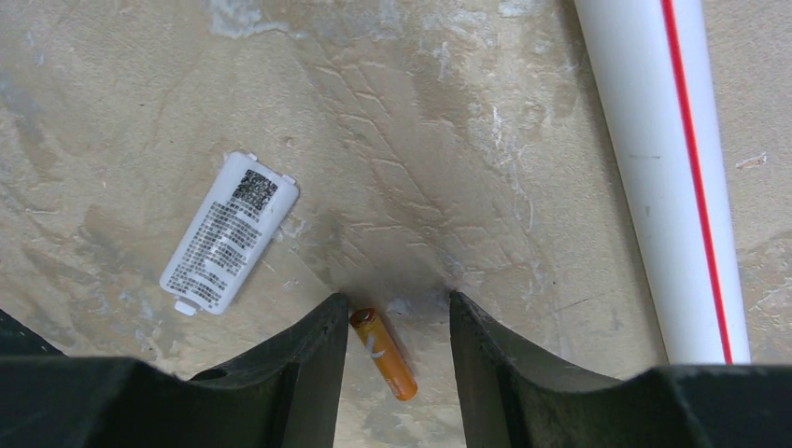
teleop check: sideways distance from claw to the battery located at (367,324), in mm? left 11 millimeters
